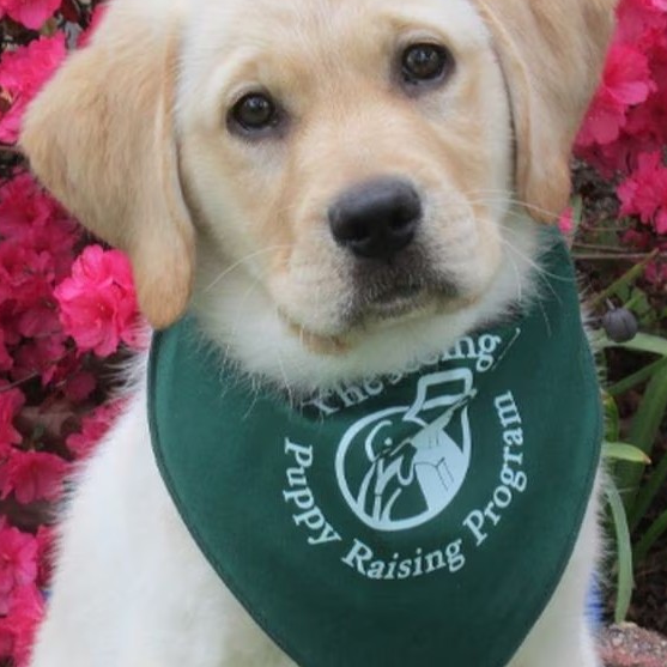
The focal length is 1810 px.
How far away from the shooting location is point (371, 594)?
270 cm

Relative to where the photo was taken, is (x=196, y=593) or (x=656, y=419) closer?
(x=196, y=593)

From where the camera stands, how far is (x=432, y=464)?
2.70m

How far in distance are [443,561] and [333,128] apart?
698 millimetres

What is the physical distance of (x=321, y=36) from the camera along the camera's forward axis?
243cm

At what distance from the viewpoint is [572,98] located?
2.60 m

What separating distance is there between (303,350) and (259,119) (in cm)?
35

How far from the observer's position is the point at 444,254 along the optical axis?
2388 mm

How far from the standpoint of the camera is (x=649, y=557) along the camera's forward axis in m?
4.24

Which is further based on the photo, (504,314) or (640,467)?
(640,467)

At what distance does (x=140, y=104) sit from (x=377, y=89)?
338 mm

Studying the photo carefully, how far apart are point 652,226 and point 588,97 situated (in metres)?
1.21

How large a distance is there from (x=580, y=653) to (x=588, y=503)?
0.24m

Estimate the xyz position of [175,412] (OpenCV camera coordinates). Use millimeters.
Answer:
(-233, 116, 2671)

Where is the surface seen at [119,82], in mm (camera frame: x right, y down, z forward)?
(-298, -349, 2547)

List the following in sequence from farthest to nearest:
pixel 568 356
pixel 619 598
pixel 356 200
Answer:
pixel 619 598 → pixel 568 356 → pixel 356 200

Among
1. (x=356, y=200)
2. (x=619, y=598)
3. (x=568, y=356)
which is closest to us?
(x=356, y=200)

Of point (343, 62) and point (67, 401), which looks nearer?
point (343, 62)

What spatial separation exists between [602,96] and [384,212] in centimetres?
120

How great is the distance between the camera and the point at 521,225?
2665 millimetres

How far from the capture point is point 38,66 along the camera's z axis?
3.55 metres

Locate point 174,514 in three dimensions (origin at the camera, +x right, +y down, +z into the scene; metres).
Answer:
(-0.23, 0.27, 2.66)

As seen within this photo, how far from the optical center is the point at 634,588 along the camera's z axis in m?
4.16
